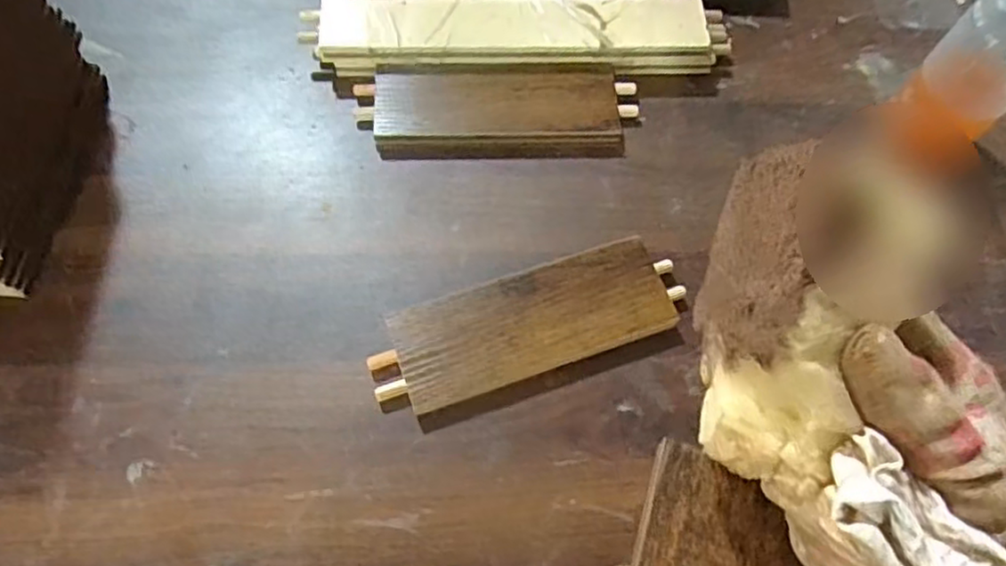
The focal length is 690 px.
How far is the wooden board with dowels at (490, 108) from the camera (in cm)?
50.6
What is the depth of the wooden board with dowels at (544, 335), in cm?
44.2
